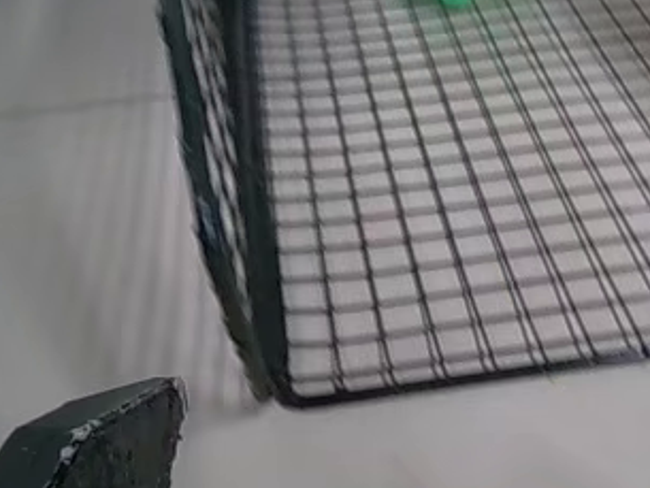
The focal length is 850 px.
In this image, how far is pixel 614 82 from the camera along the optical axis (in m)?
0.290

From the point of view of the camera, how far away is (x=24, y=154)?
294 mm

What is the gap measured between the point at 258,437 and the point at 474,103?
147 millimetres

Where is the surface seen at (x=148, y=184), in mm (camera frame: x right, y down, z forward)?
(-56, -18, 277)

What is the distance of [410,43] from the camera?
1.056ft

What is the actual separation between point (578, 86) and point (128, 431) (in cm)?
24.1

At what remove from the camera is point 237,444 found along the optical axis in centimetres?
19.2

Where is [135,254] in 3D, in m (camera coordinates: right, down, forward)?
(-0.054, 0.004, 0.250)

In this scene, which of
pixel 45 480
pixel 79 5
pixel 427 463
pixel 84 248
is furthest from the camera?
pixel 79 5

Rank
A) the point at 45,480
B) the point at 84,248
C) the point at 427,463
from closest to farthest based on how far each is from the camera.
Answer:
the point at 45,480 < the point at 427,463 < the point at 84,248

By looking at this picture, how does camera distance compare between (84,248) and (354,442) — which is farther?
(84,248)

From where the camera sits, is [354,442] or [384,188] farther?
[384,188]

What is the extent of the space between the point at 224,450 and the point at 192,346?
0.037 metres

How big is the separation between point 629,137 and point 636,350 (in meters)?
0.091

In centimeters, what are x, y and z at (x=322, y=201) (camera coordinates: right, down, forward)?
(0.0, -1.2, 25.6)

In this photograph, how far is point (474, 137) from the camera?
271 mm

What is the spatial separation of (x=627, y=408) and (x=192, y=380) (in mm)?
105

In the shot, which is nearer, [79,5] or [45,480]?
[45,480]

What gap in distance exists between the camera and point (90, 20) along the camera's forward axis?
364 mm

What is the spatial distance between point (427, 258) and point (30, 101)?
6.62 inches

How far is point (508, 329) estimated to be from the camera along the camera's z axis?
20.9cm

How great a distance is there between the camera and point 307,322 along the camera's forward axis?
8.63 inches

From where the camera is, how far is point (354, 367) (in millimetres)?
206
